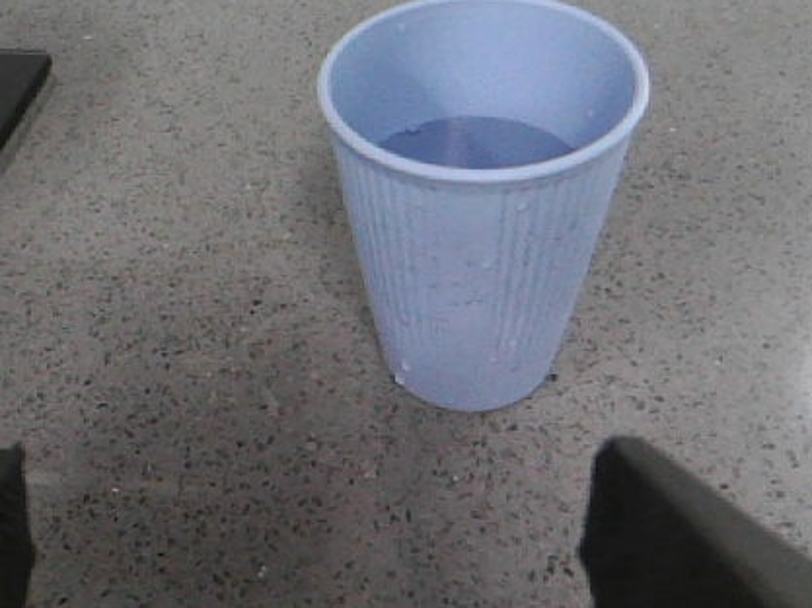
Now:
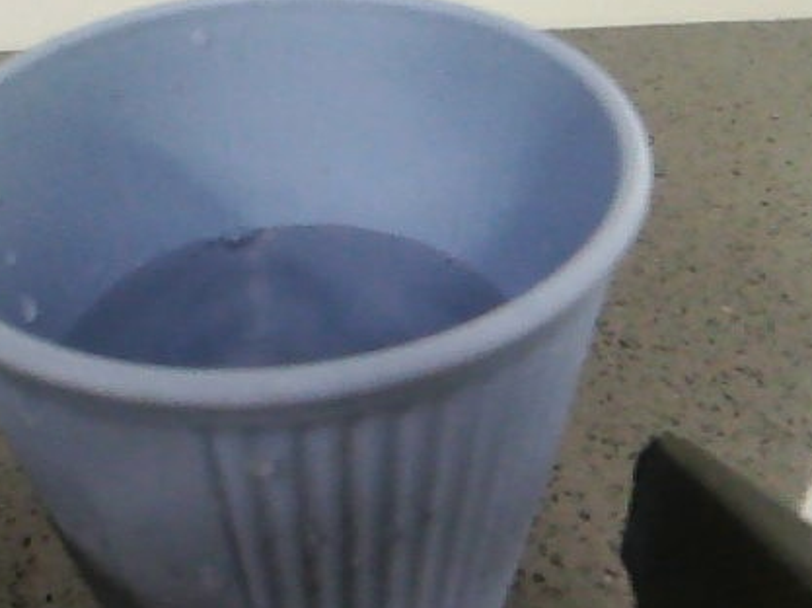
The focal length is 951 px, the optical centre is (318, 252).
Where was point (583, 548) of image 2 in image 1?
[636, 280]
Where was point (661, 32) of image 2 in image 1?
out of view
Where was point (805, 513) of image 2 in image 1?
[770, 271]
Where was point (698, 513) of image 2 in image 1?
on the gripper
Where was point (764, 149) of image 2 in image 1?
[808, 56]
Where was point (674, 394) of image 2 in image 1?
[707, 207]
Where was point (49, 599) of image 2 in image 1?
[341, 284]
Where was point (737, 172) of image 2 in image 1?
[784, 72]
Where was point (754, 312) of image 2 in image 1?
[771, 163]
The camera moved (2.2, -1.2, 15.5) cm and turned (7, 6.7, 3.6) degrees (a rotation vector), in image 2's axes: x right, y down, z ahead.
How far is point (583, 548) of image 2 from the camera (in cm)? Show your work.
Match in image 1: (636, 280)
Lens distortion: small
With the camera's turn undone = (636, 280) rotated by (-7, -6.7, -3.6) degrees = (524, 378)
Parallax in y = 378 - 548 = -170 px
Pixels from centre = 378 - 252 = 126 px
Depth = (focal length × move down - pixels from centre × move ahead) / parallax = (951 × (-1.2) - 126 × 15.5) / (-170) = (-1141.2 - 1953) / (-170) = -3094.2 / (-170) = 18.2 cm
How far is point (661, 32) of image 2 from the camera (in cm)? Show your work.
Match in image 1: out of view, so can't triangulate
Depth by eye ≈ 35.8 cm
